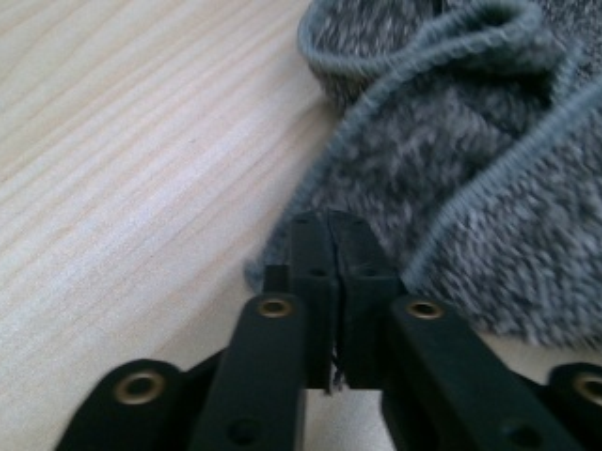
farther item, the surface at <315, 329> vs the surface at <352, 196>	The surface at <352, 196>
depth of the surface at <0, 239>	11 centimetres
3D dist the surface at <0, 239> to the surface at <409, 380>	11 centimetres
foreground pick, the surface at <426, 113> vs the surface at <409, 380>	The surface at <409, 380>
d(the surface at <352, 196>, the surface at <315, 329>)	5 centimetres
depth at the surface at <29, 311>	10 centimetres
the surface at <365, 183> observed depth	11 centimetres
